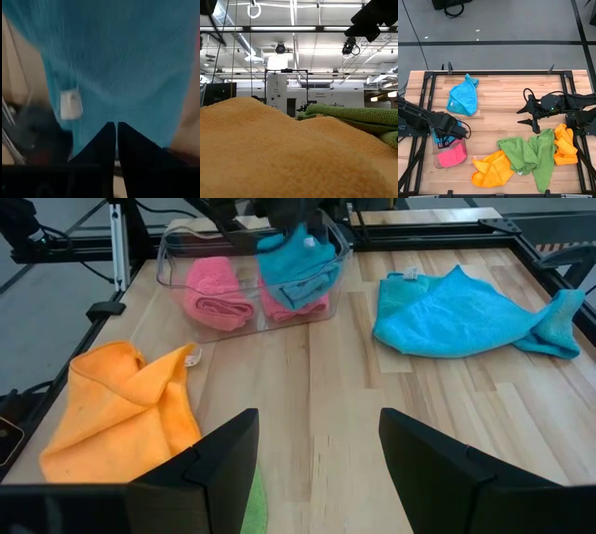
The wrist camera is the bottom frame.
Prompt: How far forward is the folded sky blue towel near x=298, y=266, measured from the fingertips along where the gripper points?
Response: 352 mm.

